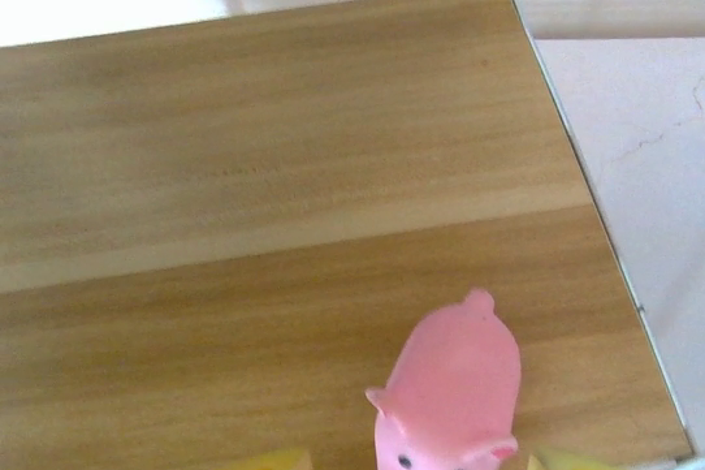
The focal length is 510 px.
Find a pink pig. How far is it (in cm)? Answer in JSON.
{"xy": [446, 401], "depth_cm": 11.1}
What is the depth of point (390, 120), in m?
0.181
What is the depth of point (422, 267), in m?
0.153
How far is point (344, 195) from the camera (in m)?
0.166
